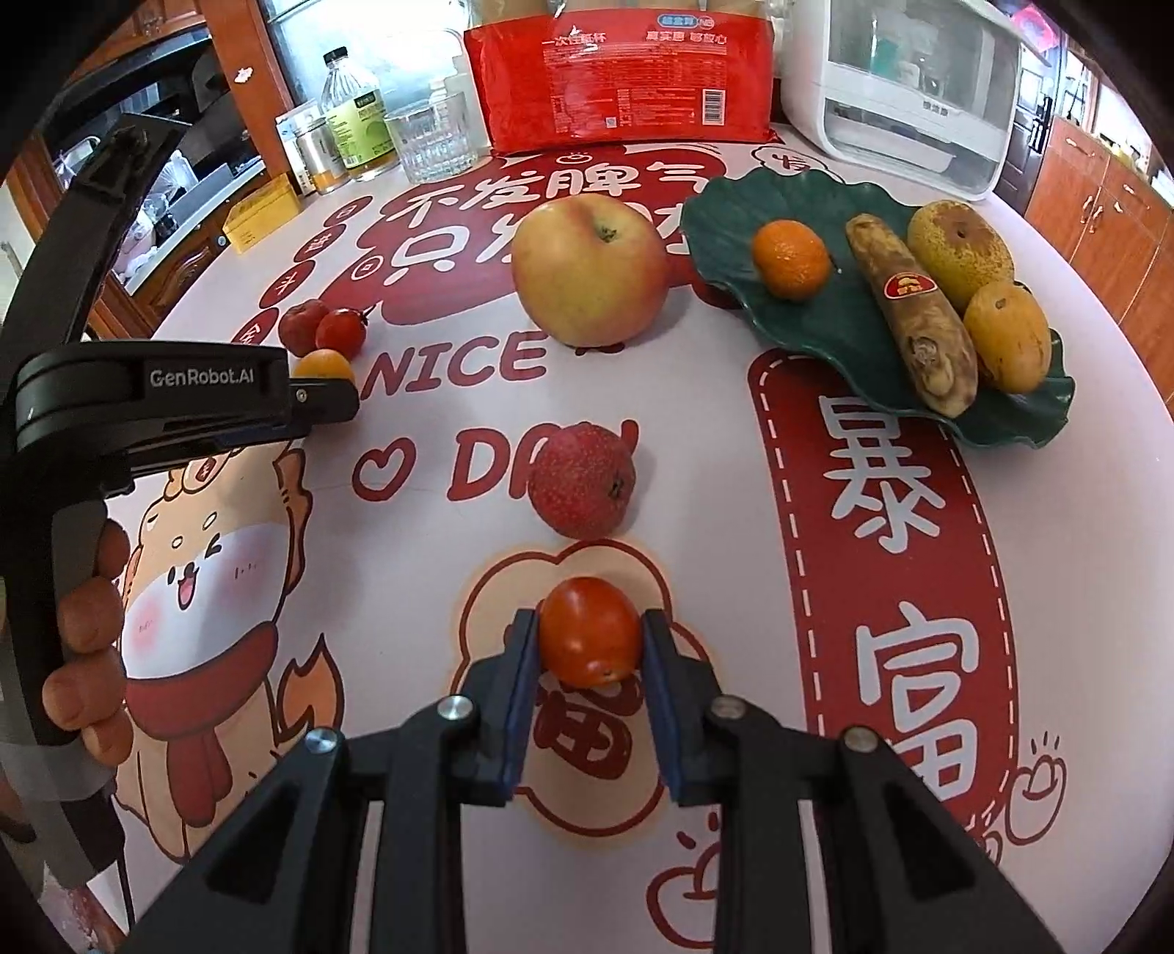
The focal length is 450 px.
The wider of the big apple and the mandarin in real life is the big apple.
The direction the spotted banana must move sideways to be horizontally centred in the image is left.
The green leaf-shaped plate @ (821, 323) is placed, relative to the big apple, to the right in this shot.
